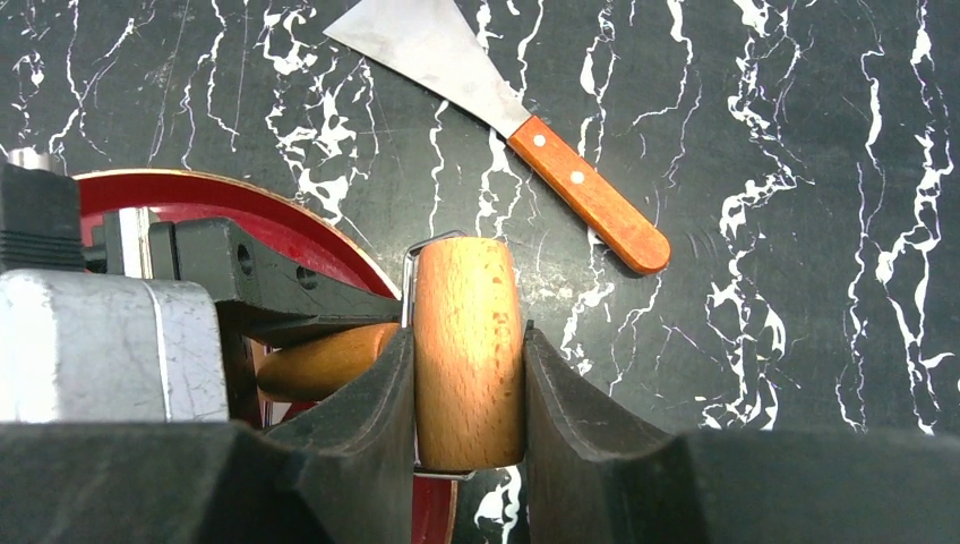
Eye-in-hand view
> Would moving the red plate located at <185, 195> left or right bring it to the horizontal centre of the image? Format: JSON
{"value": "right"}
> The handle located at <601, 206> doesn't move. Which way, right or left, does the red plate located at <185, 195> need to travel in the image to reach it? Format: JSON
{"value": "right"}
> Quick one: the handle wider than 1 centimetre? Format: JSON
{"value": true}
